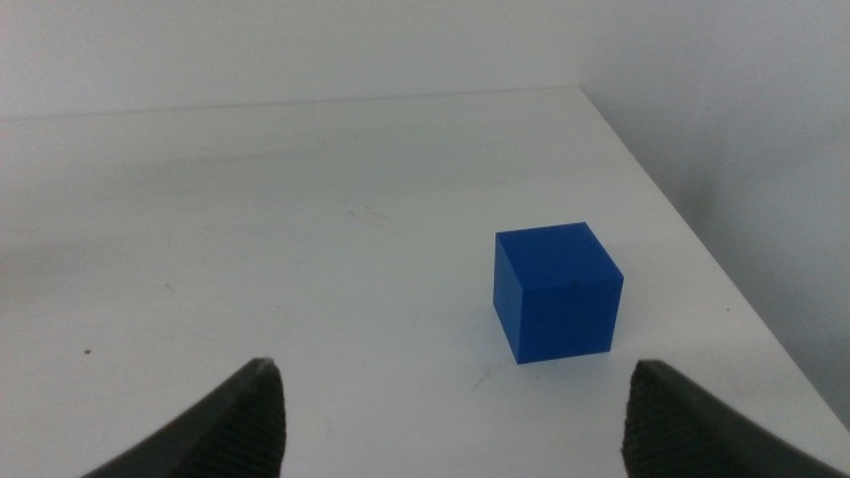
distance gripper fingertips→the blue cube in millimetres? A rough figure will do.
177 mm

